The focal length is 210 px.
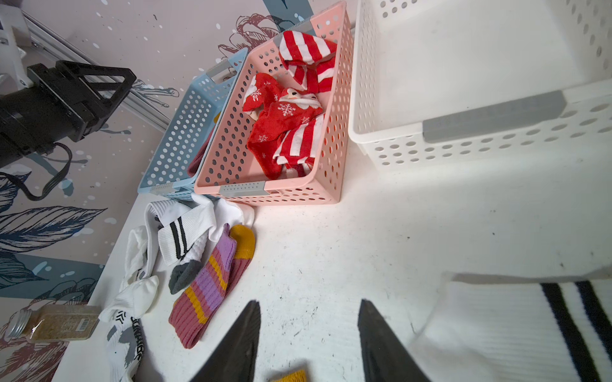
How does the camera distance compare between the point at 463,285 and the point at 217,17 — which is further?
the point at 217,17

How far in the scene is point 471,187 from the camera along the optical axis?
0.699 feet

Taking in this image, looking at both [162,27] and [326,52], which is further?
[162,27]

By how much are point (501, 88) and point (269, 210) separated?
32.1 centimetres

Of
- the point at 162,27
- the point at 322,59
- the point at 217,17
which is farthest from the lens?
the point at 162,27

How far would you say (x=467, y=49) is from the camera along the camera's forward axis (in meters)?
0.272

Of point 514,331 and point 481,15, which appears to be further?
point 481,15

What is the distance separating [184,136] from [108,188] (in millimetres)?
338

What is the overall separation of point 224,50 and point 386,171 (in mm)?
524

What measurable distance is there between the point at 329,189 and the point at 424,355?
0.541ft

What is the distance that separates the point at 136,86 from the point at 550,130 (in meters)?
0.927

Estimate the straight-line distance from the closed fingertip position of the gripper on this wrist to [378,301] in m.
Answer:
0.148

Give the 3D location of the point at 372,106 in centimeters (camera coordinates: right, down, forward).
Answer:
(8.7, -10.1, 28.3)

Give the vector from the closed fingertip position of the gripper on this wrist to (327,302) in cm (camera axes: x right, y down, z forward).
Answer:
(2.2, 6.7, 14.3)

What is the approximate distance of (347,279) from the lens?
23.7 centimetres

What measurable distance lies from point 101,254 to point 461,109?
0.878 m

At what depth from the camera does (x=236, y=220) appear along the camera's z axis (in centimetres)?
35.9

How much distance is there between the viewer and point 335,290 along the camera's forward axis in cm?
23.9

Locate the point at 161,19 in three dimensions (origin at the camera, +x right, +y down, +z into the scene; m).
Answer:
(-0.344, -0.373, 0.505)

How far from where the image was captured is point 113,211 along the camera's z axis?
2.095ft

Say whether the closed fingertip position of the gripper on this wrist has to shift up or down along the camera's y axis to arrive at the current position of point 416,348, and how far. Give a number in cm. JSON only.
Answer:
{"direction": "down", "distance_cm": 7.8}

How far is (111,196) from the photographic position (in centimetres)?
63.9

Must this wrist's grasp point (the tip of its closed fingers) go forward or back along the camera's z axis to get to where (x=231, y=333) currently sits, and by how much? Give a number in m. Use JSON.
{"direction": "back", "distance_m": 0.022}

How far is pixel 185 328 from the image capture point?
0.971ft

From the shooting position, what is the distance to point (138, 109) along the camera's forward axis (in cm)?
71.0

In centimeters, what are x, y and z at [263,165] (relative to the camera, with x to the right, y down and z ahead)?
(-7.1, -3.6, 35.2)

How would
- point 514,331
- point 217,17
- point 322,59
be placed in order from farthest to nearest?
point 217,17 > point 322,59 > point 514,331
